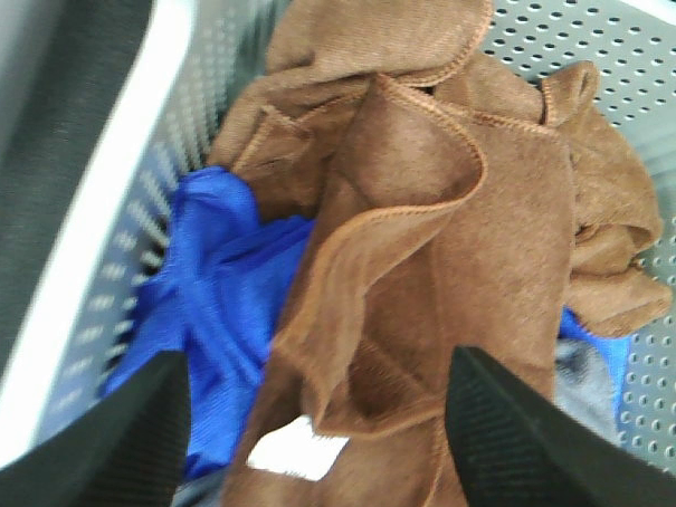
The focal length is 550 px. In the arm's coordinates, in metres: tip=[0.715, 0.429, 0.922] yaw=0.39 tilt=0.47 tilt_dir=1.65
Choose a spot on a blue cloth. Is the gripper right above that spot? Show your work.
Blue cloth: pixel (218, 302)
Going straight down, the gripper lands at: (296, 369)
Gap right in the image ≈ -0.021 m
Gap up in the image ≈ 0.016 m
Image right, in the arm's axes = (cos(yaw), sin(yaw)) = (cos(0.39), sin(0.39)) = (0.925, 0.380)
Image up, in the arm's axes = (-sin(yaw), cos(yaw)) = (-0.380, 0.925)
Move = gap right * image right + gap up * image up = -0.021 * (0.925, 0.380) + 0.016 * (-0.380, 0.925) = (-0.026, 0.007) m
Target = tip + move = (0.715, 0.429) + (-0.026, 0.007) = (0.689, 0.436) m
Length of the move = sqrt((-0.026)^2 + 0.007^2) = 0.027 m
Lined up (within 0.02 m)? 0.027 >= 0.02, so no
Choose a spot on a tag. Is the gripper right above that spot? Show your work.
Tag: pixel (296, 453)
Going straight down, the gripper lands at: (296, 369)
Gap right in the image ≈ 0.007 m
Gap up in the image ≈ -0.035 m
Image right, in the arm's axes = (cos(yaw), sin(yaw)) = (cos(0.39), sin(0.39)) = (0.925, 0.380)
Image up, in the arm's axes = (-sin(yaw), cos(yaw)) = (-0.380, 0.925)
Move = gap right * image right + gap up * image up = 0.007 * (0.925, 0.380) + (-0.035) * (-0.380, 0.925) = (0.020, -0.030) m
Target = tip + move = (0.715, 0.429) + (0.020, -0.030) = (0.735, 0.399) m
Length of the move = sqrt(0.020^2 + (-0.030)^2) = 0.036 m
Lined up (within 0.02 m)? 0.036 >= 0.02, so no
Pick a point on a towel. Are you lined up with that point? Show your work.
Towel: pixel (430, 256)
Going straight down, the gripper lands at: (296, 369)
Gap right in the image ≈ 0.075 m
Gap up in the image ≈ 0.038 m
Image right, in the arm's axes = (cos(yaw), sin(yaw)) = (cos(0.39), sin(0.39)) = (0.925, 0.380)
Image up, in the arm's axes = (-sin(yaw), cos(yaw)) = (-0.380, 0.925)
Move = gap right * image right + gap up * image up = 0.075 * (0.925, 0.380) + 0.038 * (-0.380, 0.925) = (0.055, 0.064) m
Target = tip + move = (0.715, 0.429) + (0.055, 0.064) = (0.770, 0.493) m
Length of the move = sqrt(0.055^2 + 0.064^2) = 0.084 m
Lined up (within 0.02 m)? 0.084 >= 0.02, so no
